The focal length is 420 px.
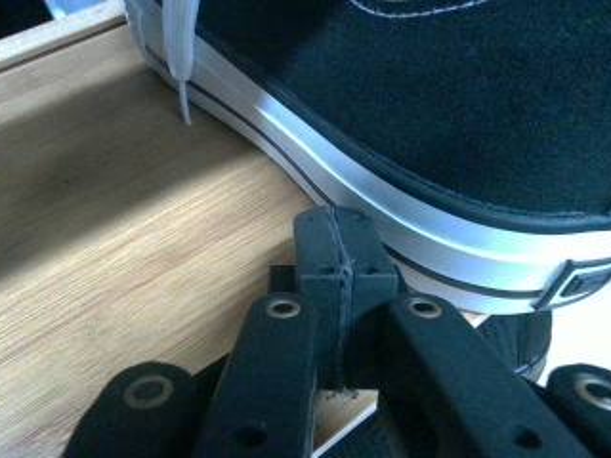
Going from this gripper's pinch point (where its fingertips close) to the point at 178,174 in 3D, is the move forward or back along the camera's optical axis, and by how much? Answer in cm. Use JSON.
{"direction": "forward", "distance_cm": 2.5}

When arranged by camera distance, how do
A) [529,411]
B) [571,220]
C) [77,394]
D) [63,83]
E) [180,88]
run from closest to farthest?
1. [529,411]
2. [571,220]
3. [77,394]
4. [180,88]
5. [63,83]

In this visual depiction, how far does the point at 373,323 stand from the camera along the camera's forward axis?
7.7 centimetres

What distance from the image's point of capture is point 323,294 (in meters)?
0.074

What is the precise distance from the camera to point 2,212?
0.134 meters

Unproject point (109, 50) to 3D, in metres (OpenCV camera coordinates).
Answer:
(-0.091, -0.083, 0.188)

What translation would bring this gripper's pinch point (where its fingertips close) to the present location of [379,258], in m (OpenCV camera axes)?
(0.008, -0.002, -0.036)

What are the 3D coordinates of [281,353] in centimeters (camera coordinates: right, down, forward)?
(-0.3, 1.8, 6.0)

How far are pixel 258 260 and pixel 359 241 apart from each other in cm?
4.3

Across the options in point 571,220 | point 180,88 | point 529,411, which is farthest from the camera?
point 180,88

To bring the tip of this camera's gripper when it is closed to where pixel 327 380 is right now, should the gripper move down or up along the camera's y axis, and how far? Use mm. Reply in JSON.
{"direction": "down", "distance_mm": 21}

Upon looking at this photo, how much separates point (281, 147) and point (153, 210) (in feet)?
0.152

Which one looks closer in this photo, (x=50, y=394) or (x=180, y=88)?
(x=50, y=394)

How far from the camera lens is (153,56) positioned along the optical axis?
0.542 feet

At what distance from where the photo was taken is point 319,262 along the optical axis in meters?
0.076

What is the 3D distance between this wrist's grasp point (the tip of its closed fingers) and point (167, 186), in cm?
6.0

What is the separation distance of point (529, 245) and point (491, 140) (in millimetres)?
21

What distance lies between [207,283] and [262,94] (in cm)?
5.4

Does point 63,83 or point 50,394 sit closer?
point 50,394

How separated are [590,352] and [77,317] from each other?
301mm

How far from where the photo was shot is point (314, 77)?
10.0cm

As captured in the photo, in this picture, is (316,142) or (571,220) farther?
(316,142)

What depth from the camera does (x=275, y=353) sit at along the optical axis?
0.197 ft

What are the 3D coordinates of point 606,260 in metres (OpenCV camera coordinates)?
(0.058, 0.006, 0.081)

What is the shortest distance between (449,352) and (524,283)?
35mm

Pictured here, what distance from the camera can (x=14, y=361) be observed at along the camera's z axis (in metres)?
0.104

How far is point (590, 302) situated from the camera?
29.2 cm
